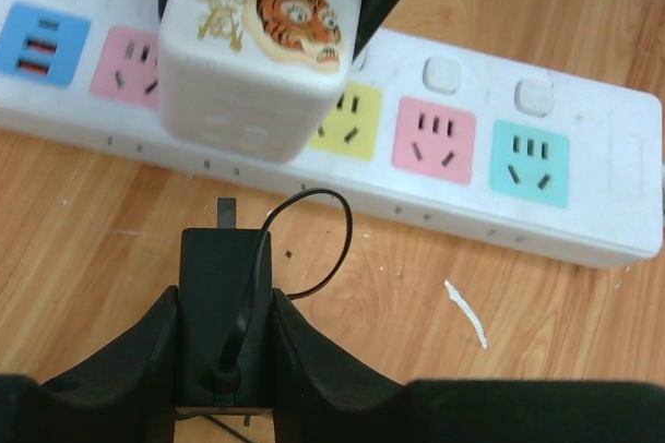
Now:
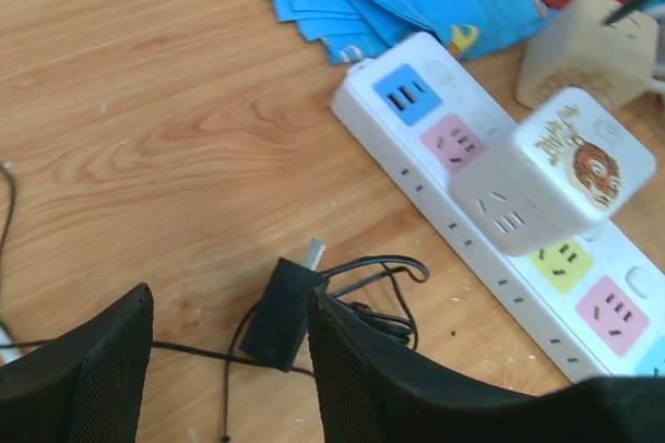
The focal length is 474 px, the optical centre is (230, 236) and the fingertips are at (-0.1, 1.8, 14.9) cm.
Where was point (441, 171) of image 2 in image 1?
[145, 115]
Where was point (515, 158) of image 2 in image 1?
[190, 70]
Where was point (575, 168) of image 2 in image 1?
[269, 32]
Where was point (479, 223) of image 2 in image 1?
[230, 148]
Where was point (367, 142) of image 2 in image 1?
[40, 131]
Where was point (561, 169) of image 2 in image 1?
[253, 48]
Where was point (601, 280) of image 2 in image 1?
[401, 108]
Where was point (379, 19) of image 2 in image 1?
out of view
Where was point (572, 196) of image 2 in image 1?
[291, 75]
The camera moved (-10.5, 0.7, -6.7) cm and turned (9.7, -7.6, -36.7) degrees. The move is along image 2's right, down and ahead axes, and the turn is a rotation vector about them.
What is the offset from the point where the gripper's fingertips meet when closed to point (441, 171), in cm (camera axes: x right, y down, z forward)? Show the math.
Same point in image 1: (145, 115)
Lens distortion: small
Corrected for the turn = (145, 115) rotated by (-9.7, 7.6, 36.7) degrees = (268, 187)
Disparity in x = 268 − 441 = -173 px
Pixels from centre = 268 − 230 = 38 px
Depth = (focal length × move right − pixels from centre × move ahead) ÷ disparity = (474 × (-10.5) − 38 × (-6.7)) ÷ (-173) = (-4977 − (-254.6)) ÷ (-173) = -4722.4 ÷ (-173) = 27.3 cm
Right of the camera ≈ 12.3 cm
Down from the camera ≈ -3.7 cm
Offset = (right, down, depth) − fingertips = (12.3, -3.7, 27.3) − (-0.1, 1.8, 14.9) = (12.4, -5.5, 12.4) cm
If I closed now, would that point be between the fingertips? no
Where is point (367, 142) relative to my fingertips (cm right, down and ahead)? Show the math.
Same point in image 1: (40, 131)
Lens distortion: small
Corrected for the turn = (40, 131) rotated by (-9.7, 7.6, 36.7) degrees = (180, 143)
Disparity in x = 180 − 367 = -187 px
Pixels from centre = 180 − 230 = -50 px
Depth = (focal length × move right − pixels from centre × move ahead) ÷ disparity = (474 × (-10.5) − (-50) × (-6.7)) ÷ (-187) = (-4977 − 335) ÷ (-187) = -5312 ÷ (-187) = 28.4 cm
Right of the camera = (x − centre x) × depth ÷ focal length = (367 − 230) × 28.4 ÷ 474 = 8.2 cm
Down from the camera = (y − centre y) × depth ÷ focal length = (142 − 236) × 28.4 ÷ 474 = -5.6 cm
Offset = (right, down, depth) − fingertips = (8.2, -5.6, 28.4) − (-0.1, 1.8, 14.9) = (8.3, -7.4, 13.5) cm
If I closed now, would that point be between the fingertips? no
